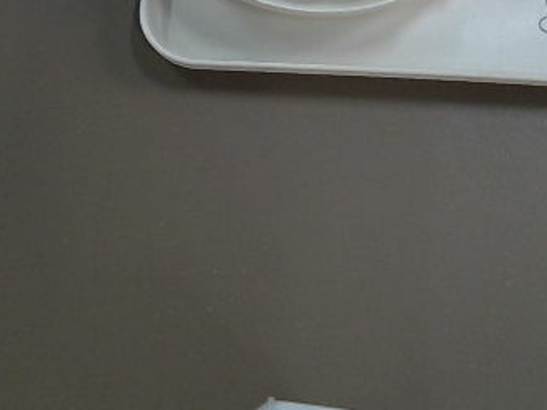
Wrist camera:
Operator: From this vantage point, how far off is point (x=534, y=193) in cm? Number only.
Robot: 38.4
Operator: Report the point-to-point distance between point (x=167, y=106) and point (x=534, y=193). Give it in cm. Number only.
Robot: 19.3
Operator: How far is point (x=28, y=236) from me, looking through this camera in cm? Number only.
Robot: 38.0
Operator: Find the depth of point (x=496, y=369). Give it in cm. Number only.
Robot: 35.9
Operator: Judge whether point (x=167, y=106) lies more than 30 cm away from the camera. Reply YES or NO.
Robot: YES
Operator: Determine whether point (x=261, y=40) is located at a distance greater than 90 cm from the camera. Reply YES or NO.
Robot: NO
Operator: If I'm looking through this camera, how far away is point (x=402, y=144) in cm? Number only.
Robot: 39.3
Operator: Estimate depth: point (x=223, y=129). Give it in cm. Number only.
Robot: 39.6
